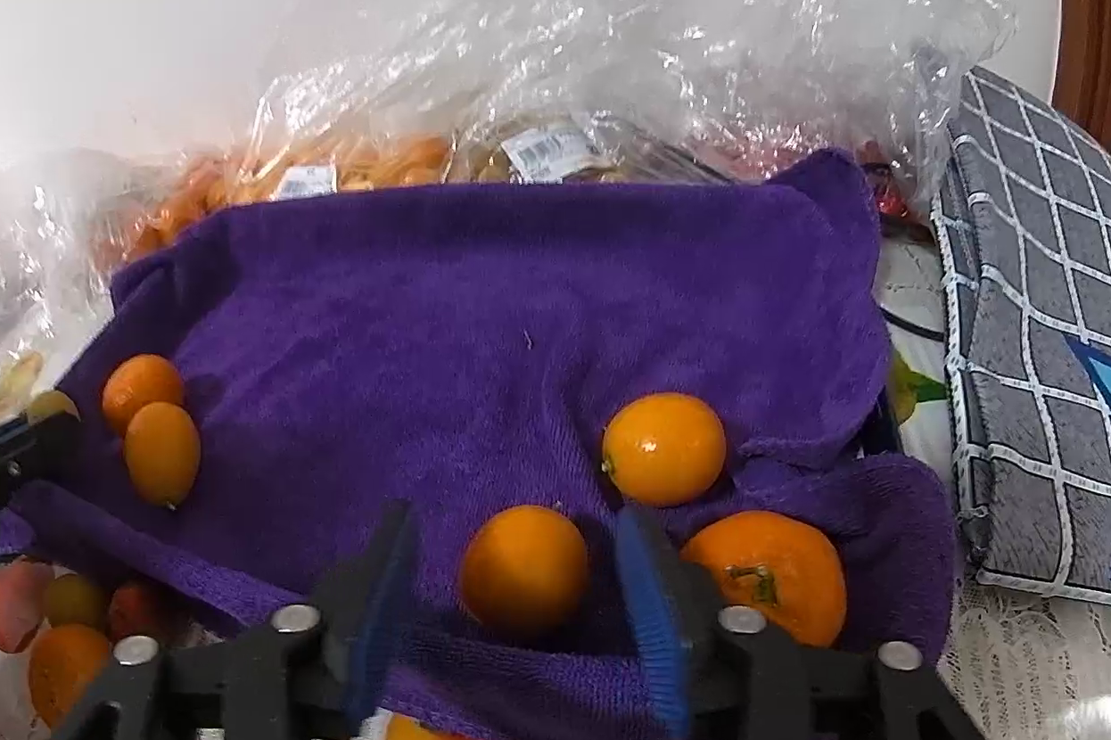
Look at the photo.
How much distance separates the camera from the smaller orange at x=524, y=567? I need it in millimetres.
117
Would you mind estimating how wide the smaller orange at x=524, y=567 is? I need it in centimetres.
2.9
